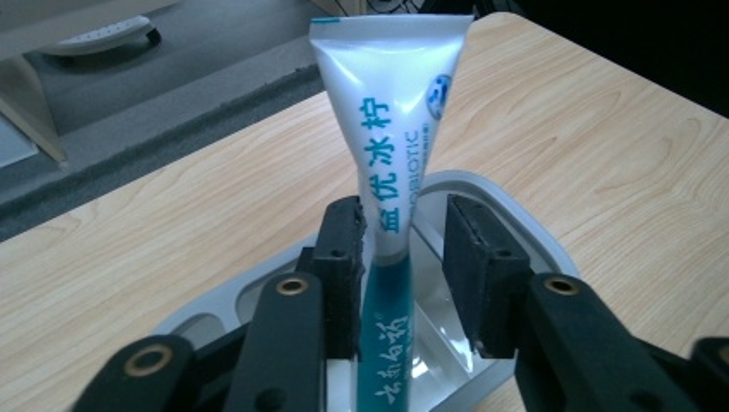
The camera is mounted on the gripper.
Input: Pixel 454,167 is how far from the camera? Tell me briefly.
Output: I'd say 12.1 inches.
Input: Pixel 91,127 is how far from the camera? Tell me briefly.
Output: I'd say 49.8 inches.
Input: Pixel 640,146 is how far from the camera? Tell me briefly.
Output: I'd say 12.3 inches.
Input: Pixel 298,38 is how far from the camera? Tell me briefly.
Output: I'd say 60.2 inches.
